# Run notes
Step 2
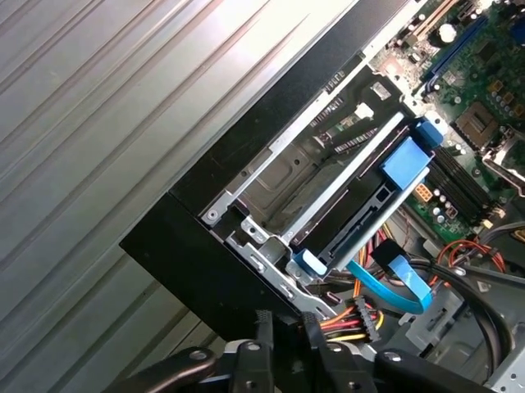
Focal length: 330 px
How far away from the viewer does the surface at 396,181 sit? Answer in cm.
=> 19.2 cm
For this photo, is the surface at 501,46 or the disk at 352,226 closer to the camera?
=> the disk at 352,226
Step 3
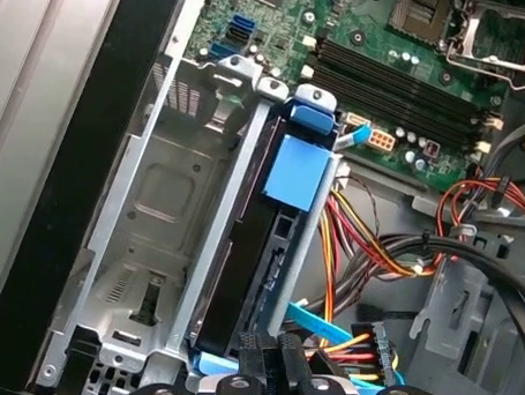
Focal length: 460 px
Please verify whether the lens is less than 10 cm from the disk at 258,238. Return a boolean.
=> false
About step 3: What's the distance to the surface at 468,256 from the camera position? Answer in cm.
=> 28.9 cm
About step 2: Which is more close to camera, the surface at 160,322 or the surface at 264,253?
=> the surface at 264,253
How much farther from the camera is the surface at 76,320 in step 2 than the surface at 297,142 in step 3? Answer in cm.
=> 13.4 cm
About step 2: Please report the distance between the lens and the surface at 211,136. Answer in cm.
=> 33.8 cm
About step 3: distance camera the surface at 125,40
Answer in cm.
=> 15.5 cm
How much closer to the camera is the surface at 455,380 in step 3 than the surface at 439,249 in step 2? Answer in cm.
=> 4.9 cm
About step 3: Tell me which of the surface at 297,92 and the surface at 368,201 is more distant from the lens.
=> the surface at 368,201
